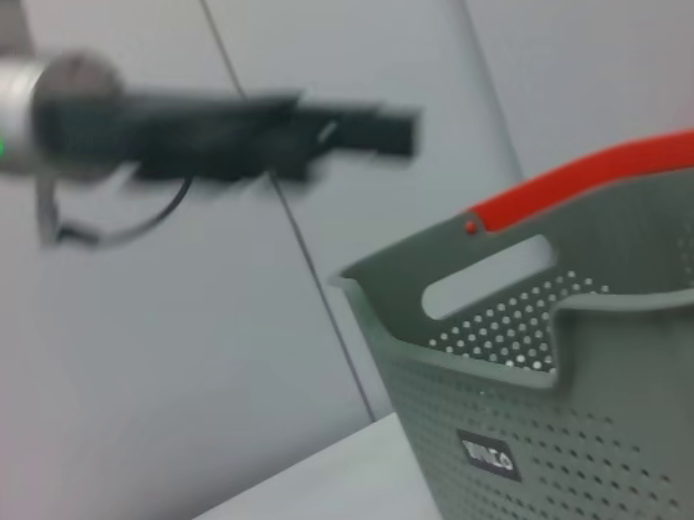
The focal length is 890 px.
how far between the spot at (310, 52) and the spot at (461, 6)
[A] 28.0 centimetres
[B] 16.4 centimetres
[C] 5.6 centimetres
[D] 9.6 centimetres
[B] 16.4 centimetres
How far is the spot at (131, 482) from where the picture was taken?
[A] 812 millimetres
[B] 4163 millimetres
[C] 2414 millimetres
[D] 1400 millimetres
[A] 812 millimetres
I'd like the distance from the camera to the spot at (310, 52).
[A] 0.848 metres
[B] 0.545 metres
[A] 0.848 metres
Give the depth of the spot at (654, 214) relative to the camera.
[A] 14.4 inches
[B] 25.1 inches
[B] 25.1 inches
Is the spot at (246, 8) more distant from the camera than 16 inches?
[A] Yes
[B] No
[A] Yes
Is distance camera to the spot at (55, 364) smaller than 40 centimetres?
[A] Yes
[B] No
[B] No
